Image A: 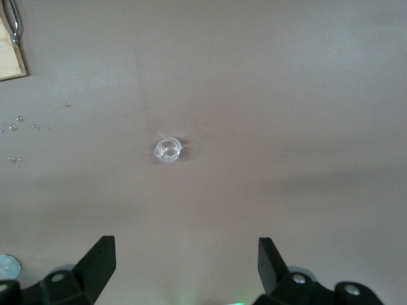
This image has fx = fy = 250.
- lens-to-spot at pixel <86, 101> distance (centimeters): 53.6
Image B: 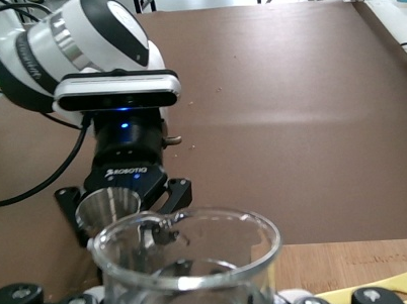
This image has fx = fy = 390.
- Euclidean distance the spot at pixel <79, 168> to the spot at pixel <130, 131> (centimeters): 33.5
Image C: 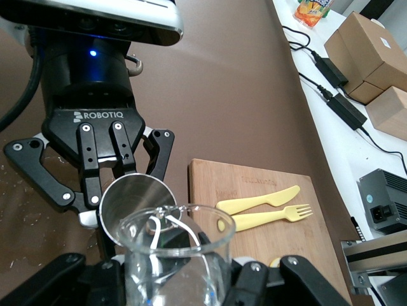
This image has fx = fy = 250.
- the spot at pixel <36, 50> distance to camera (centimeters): 18.1
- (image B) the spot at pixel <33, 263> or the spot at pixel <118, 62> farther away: spot at pixel <33, 263>
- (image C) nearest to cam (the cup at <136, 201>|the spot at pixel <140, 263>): spot at pixel <140, 263>
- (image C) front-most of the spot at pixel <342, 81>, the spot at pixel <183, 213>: spot at pixel <183, 213>
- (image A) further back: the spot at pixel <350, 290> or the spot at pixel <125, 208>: spot at pixel <125, 208>
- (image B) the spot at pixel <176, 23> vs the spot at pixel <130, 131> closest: spot at pixel <130, 131>
